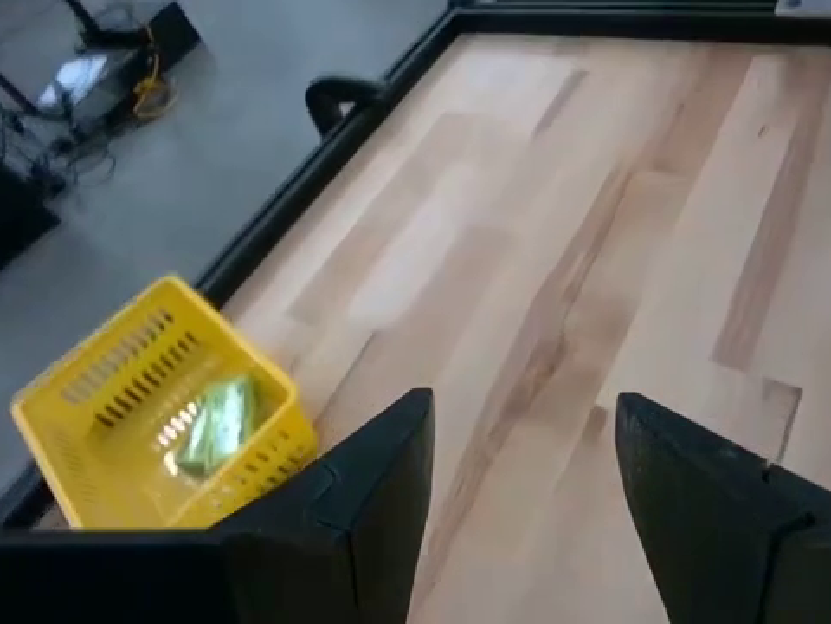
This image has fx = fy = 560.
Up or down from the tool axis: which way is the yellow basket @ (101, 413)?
Down.
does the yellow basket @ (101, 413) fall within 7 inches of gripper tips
Nope.
